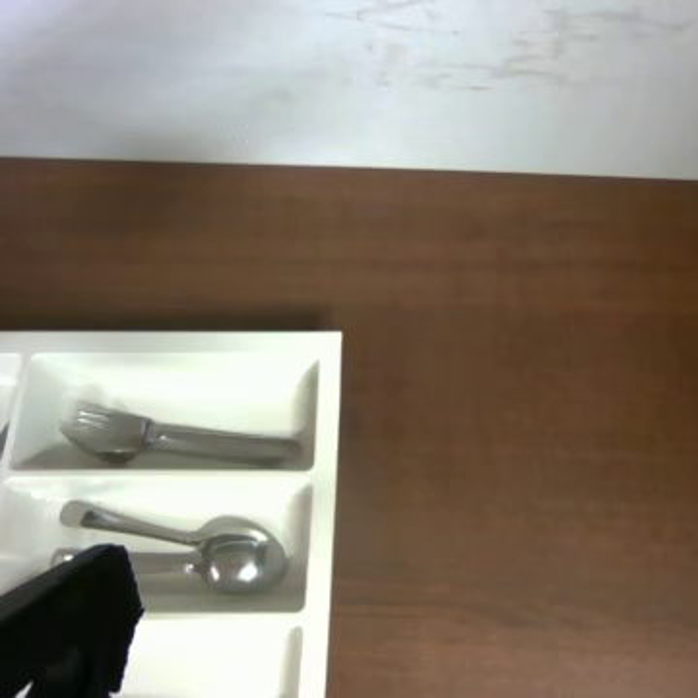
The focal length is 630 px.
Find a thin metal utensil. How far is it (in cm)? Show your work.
Location: (117, 435)
Opposite edges: (60, 425), (280, 465)
Span in the image = sqrt((280 - 60)**2 + (465 - 425)**2) = 224 px
True span ~ 19.1 cm
Distance = focal length * true span / span in the image = 630 * 19.1 / 224 = 53.7 cm
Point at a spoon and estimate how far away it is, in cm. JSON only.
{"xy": [237, 559], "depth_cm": 49.8}
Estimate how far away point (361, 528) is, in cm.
51.8
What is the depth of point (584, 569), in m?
0.508
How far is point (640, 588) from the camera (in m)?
0.503
